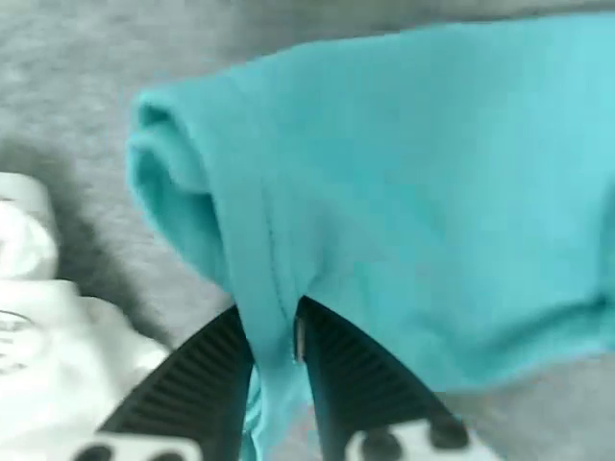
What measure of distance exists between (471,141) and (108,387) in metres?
0.162

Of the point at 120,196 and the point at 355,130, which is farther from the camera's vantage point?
the point at 120,196

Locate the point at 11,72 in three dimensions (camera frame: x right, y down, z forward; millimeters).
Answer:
(-111, -60, 163)

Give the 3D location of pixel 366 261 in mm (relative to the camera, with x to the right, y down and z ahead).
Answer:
(24, 12, 168)

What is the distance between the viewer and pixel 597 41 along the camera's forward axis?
5.67 inches

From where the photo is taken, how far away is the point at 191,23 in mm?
158

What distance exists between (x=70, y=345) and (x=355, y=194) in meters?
0.116

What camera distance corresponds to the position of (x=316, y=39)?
0.159 meters

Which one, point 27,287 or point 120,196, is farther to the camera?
point 120,196

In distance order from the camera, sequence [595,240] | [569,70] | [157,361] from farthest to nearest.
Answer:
[157,361]
[595,240]
[569,70]

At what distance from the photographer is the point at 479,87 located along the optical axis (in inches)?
5.69

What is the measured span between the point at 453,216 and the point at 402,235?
0.020 meters

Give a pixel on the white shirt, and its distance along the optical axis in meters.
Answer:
[43, 327], 0.153 meters

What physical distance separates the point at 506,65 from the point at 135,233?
0.153 meters

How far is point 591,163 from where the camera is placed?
153 mm

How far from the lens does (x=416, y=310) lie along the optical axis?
17.6 cm

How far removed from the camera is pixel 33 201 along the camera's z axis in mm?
162

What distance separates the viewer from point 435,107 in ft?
0.483
